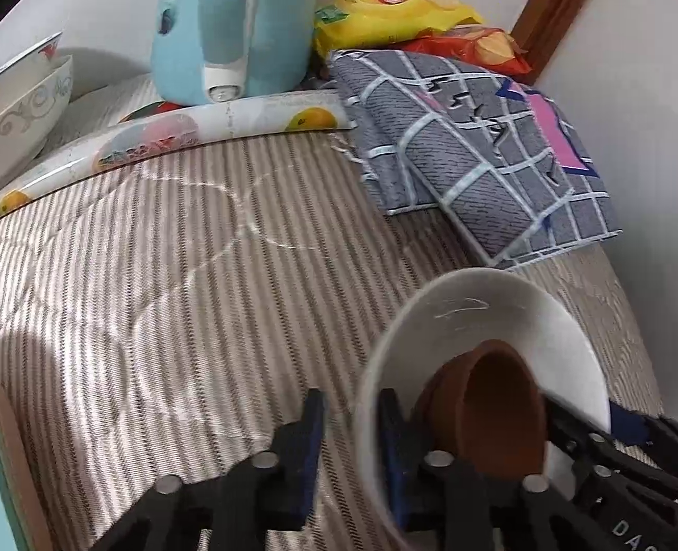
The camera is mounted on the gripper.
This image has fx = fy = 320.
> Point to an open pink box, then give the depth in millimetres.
Not in this picture.
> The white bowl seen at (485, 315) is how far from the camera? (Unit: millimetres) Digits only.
136
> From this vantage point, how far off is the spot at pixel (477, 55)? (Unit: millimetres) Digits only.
233
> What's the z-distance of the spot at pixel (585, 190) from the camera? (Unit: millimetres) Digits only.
238
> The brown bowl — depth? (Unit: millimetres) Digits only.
120
